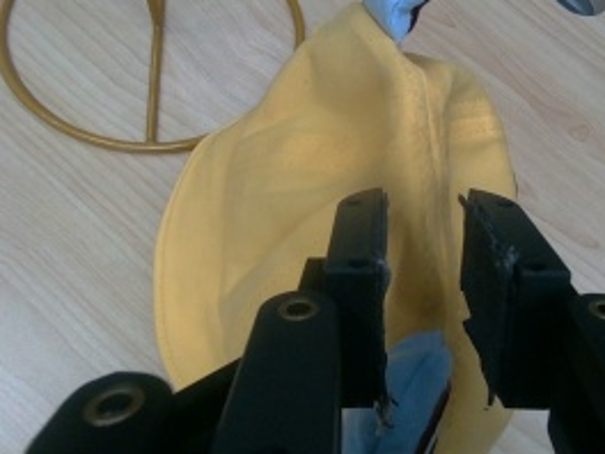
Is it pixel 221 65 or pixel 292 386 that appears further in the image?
pixel 221 65

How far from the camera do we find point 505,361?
0.075 m

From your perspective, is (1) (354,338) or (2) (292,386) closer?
(2) (292,386)

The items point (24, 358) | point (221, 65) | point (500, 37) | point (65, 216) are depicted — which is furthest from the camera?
point (500, 37)

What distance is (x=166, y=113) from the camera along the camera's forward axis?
0.889 feet

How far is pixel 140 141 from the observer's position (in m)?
0.265

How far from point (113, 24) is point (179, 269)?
0.494ft

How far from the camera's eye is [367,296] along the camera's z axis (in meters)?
0.076

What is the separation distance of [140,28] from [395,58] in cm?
21.9

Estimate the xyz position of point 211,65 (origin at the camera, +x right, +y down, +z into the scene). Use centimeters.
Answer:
(-4.9, -9.0, 28.3)

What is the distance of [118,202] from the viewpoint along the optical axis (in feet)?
0.832

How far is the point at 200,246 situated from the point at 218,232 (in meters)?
0.015

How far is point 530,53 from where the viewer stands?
30.3 centimetres

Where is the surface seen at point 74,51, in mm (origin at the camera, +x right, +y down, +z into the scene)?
(-119, -93, 280)

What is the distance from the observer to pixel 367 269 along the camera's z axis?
7.6 centimetres

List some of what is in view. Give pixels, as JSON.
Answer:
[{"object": "hat", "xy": [280, 212]}]

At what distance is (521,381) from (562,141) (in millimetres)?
253

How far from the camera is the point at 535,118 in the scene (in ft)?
0.941
